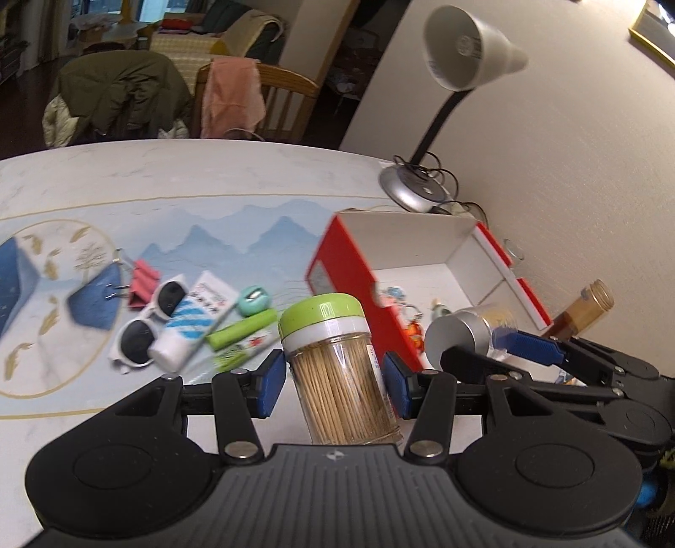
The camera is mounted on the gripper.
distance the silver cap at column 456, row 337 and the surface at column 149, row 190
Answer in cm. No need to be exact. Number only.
46
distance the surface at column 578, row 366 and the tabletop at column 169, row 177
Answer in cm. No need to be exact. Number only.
56
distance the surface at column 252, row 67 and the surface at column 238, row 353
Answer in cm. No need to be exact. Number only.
103
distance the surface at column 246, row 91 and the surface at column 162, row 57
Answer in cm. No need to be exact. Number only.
36
